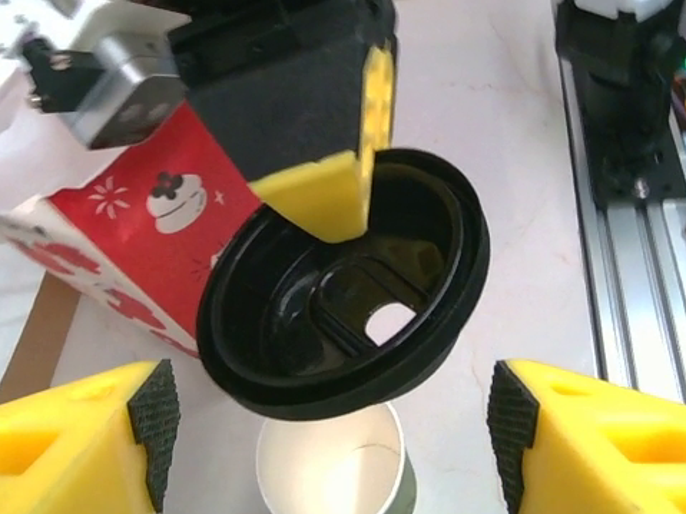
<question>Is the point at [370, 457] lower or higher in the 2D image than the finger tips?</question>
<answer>lower</answer>
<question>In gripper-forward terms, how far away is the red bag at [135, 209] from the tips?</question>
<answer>22.6cm</answer>
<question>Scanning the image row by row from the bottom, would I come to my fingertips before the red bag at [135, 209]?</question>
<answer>yes</answer>
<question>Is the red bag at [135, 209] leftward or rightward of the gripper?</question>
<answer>left</answer>
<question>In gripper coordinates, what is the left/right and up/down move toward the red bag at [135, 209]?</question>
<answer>left 11.5cm; down 9.0cm</answer>
